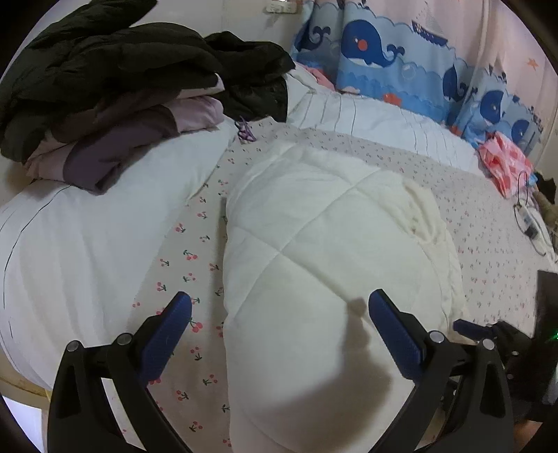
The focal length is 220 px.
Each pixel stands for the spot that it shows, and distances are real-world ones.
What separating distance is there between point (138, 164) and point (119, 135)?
0.06 meters

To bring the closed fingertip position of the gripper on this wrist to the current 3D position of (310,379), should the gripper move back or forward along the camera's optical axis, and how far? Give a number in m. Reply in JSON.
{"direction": "back", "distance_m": 0.034}

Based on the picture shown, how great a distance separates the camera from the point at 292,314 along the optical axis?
0.376 feet

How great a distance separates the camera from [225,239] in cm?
27.4

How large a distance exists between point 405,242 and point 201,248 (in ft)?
0.75

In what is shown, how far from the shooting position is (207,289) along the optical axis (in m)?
0.23

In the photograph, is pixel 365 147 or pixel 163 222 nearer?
pixel 163 222

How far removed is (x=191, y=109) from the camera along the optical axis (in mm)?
299

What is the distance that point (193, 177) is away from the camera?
0.30m

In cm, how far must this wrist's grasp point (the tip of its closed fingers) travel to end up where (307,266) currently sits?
2.2

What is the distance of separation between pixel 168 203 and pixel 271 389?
24.9 cm

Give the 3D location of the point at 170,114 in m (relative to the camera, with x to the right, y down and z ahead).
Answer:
(-0.166, -0.180, 0.257)

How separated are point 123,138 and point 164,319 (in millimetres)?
246

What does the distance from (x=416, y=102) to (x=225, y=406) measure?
119.3 cm

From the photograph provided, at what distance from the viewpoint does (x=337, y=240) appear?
142 mm

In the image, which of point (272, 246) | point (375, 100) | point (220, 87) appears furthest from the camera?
point (375, 100)

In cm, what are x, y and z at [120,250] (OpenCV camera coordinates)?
(-17.3, 1.9, 18.5)

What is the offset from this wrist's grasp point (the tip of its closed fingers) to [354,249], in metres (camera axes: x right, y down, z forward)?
(0.052, -0.023, 0.010)

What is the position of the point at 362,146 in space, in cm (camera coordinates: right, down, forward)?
(22.8, -23.8, 52.5)

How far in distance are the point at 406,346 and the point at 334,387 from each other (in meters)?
0.05

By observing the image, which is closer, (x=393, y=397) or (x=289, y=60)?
(x=393, y=397)

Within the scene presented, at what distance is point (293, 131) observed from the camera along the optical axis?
53.8cm

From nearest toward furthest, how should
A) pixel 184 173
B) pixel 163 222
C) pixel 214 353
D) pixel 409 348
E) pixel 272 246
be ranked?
1. pixel 409 348
2. pixel 272 246
3. pixel 214 353
4. pixel 163 222
5. pixel 184 173

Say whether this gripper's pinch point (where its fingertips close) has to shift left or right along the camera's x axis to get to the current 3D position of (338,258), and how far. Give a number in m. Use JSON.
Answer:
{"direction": "right", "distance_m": 0.038}

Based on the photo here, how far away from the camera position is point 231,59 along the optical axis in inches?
14.97

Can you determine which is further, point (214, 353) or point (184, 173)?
point (184, 173)

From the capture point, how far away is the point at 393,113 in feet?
2.25
